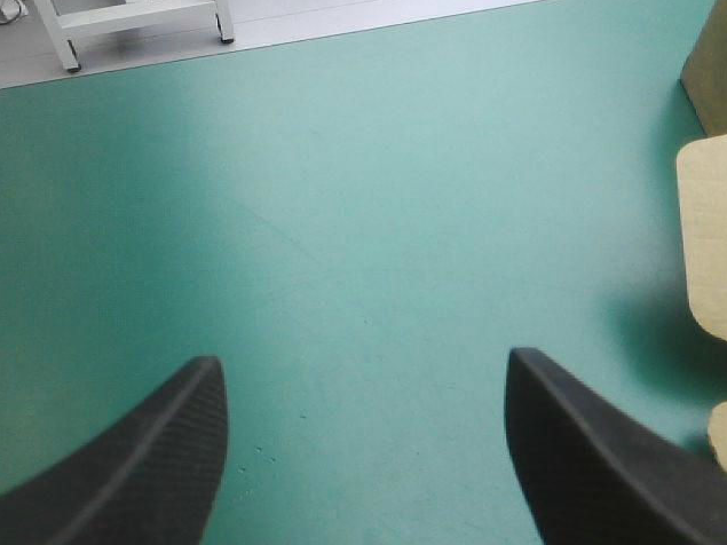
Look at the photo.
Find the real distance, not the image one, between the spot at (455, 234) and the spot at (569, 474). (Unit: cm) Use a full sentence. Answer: The actual distance between the spot at (455, 234) and the spot at (569, 474) is close to 34.7 cm.
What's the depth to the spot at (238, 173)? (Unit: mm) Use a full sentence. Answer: From the viewpoint of this photo, the spot at (238, 173) is 482 mm away.
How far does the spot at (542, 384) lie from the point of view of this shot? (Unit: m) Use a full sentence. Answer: From the viewpoint of this photo, the spot at (542, 384) is 0.099 m away.
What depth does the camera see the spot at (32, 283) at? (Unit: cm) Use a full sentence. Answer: The spot at (32, 283) sits 41.5 cm from the camera.
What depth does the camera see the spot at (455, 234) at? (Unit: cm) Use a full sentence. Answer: The spot at (455, 234) sits 43.0 cm from the camera.
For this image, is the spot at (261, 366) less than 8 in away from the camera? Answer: No.
